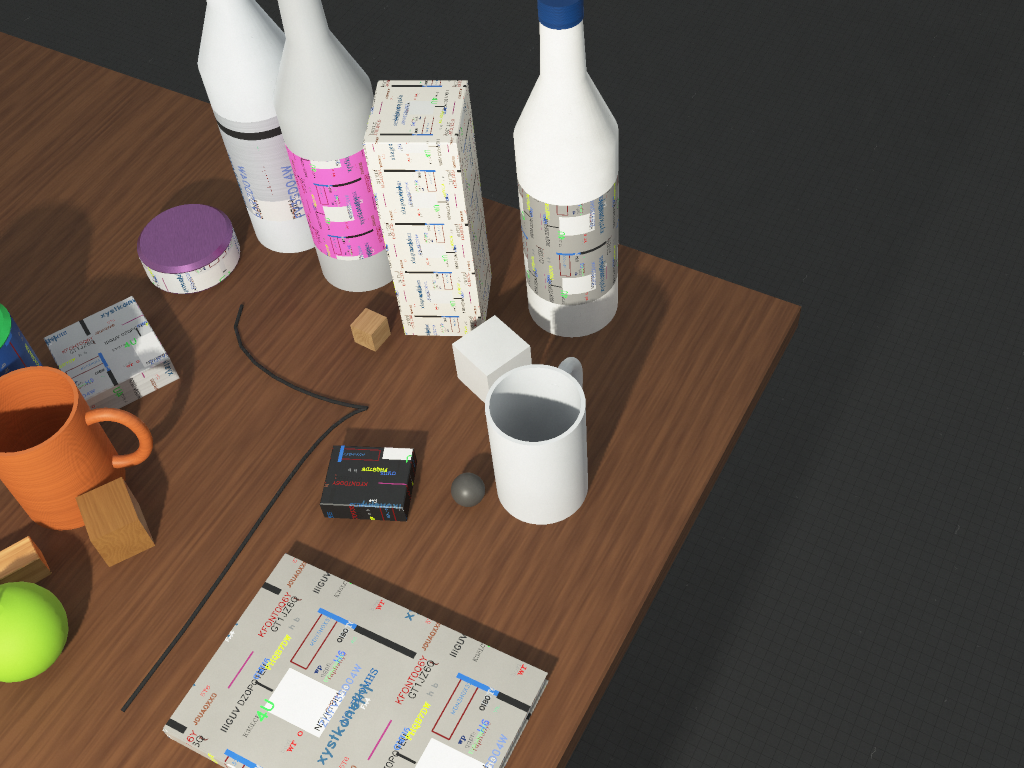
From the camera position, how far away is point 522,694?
75.7 cm

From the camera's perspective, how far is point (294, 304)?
1.00 metres

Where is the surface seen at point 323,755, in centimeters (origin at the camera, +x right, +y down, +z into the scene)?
(-12.1, 23.9, 74.1)

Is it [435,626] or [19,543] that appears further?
[19,543]

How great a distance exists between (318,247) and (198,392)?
0.518 feet

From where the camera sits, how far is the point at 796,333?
202.4cm

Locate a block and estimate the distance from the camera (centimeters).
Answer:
(370, 329), 94.9 centimeters

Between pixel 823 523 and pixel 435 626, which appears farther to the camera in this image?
pixel 823 523

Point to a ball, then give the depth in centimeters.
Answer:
(468, 489), 84.5 centimeters

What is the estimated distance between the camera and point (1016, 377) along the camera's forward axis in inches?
76.15

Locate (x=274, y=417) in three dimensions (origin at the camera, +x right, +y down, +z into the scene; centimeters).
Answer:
(-19.1, 2.7, 92.8)

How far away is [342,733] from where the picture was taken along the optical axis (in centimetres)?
74.9

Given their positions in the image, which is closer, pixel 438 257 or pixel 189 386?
pixel 438 257

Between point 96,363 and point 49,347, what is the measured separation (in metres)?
0.05

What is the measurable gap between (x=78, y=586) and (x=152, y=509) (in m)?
0.08

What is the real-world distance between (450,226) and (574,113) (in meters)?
0.13

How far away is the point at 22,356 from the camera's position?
879 millimetres

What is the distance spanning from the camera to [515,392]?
825 millimetres

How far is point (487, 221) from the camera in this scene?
3.434ft
